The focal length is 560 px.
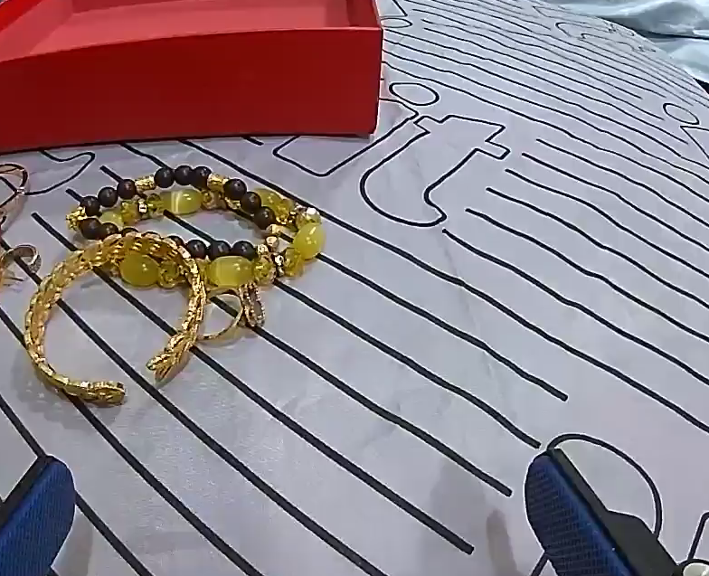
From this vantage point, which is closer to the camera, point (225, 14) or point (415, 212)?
point (415, 212)

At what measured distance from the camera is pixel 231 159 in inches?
8.96

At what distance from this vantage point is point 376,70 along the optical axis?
21.7cm

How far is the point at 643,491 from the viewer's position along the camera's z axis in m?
0.132

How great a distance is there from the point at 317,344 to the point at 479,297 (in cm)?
5.5

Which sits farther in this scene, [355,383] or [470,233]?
[470,233]

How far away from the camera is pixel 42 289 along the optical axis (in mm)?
161

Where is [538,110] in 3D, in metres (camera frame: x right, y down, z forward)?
(0.098, -0.093, 0.275)

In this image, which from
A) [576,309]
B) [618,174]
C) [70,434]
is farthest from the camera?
[618,174]

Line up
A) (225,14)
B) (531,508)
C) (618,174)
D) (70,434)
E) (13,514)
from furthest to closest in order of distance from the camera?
1. (225,14)
2. (618,174)
3. (70,434)
4. (531,508)
5. (13,514)

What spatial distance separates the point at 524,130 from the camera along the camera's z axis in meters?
0.258

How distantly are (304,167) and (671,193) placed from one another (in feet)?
0.557

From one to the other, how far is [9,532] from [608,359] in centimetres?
16.5

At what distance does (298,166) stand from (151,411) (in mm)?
121

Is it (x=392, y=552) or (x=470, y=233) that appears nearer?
(x=392, y=552)

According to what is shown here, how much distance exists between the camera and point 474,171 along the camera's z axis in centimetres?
23.0

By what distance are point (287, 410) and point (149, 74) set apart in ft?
0.500

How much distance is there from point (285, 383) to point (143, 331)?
0.160ft

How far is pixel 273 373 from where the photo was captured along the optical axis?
15.6cm

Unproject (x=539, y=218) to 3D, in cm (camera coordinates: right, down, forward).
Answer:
(7.2, -2.7, 21.0)

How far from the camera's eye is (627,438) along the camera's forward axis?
144mm

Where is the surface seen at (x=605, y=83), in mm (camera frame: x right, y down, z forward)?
(161, -129, 314)

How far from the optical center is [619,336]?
17.0 centimetres
